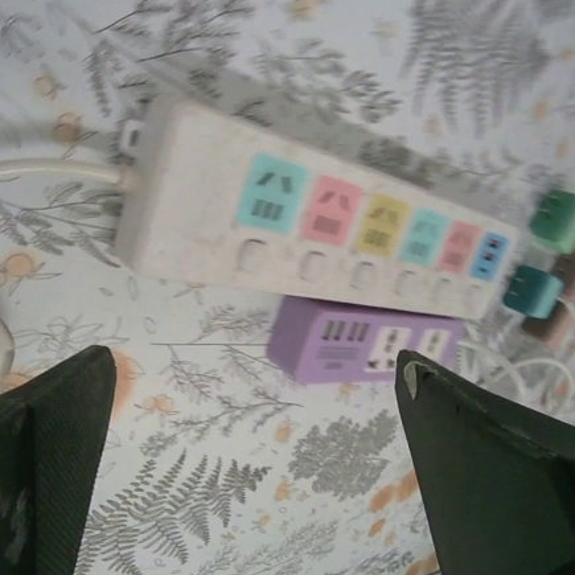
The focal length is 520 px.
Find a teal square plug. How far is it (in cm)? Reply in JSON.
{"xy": [561, 220], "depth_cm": 43.7}
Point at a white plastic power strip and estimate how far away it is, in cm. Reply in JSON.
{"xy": [237, 205], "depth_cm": 24.3}
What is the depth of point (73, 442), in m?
0.117
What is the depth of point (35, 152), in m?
0.215
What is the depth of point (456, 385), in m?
0.109
